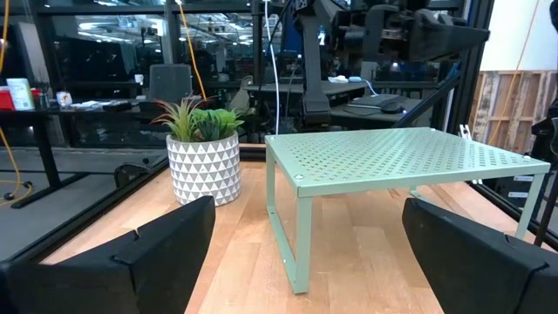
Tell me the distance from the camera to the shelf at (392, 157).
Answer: 36.3 cm
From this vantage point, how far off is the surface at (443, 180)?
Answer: 31.2 cm
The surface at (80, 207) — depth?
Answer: 224.4 cm
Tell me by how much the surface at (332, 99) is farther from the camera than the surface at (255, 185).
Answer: 60.4 cm
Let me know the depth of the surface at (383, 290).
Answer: 33.0 cm
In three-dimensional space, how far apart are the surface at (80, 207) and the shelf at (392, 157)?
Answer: 260.1 cm
